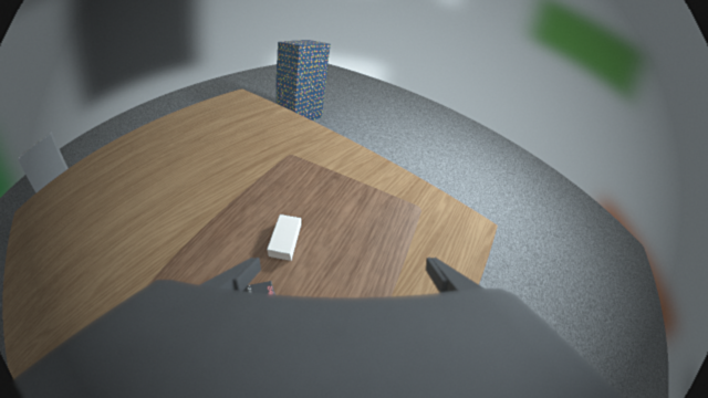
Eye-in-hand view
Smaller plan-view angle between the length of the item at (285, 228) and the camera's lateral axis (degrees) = 86
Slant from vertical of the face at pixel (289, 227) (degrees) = 90
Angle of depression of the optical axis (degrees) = 43
